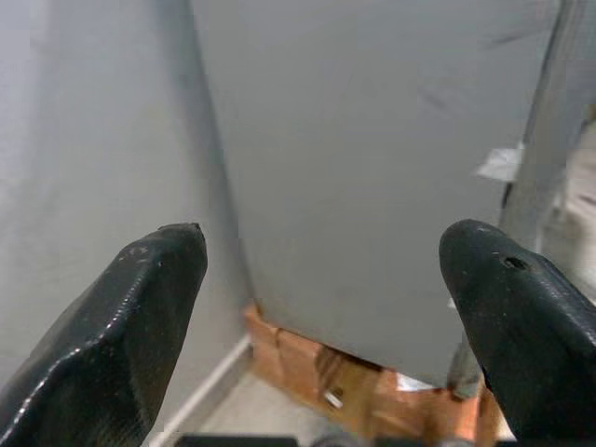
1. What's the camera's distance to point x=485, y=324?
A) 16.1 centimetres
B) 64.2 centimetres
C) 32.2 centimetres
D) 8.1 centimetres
D
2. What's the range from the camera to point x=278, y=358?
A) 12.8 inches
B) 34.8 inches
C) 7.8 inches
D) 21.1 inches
B
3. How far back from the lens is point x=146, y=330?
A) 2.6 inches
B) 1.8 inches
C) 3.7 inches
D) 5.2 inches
A
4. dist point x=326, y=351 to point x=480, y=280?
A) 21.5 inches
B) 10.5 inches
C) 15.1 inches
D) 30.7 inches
D
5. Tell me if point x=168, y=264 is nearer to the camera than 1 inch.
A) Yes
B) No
B
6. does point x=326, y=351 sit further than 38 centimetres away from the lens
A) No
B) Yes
B
